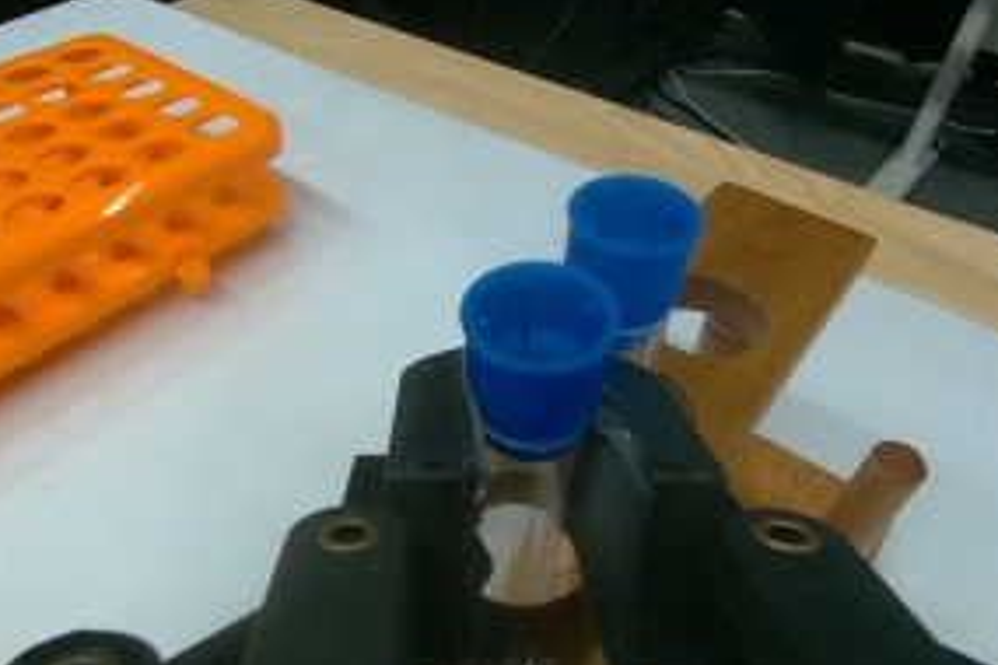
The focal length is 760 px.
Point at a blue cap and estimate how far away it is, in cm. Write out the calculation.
Location: (537, 313)
Edge pixels: (532, 265), (553, 453)
Apparent size = √((553 − 532)² + (453 − 265)²) = 189 px
Real size ≈ 2.0 cm
Distance = focal length × real size ÷ apparent size = 760 × 2.0 ÷ 189 = 8.0 cm
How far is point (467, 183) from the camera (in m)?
0.327
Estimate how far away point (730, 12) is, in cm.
191.9
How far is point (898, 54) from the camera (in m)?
1.827
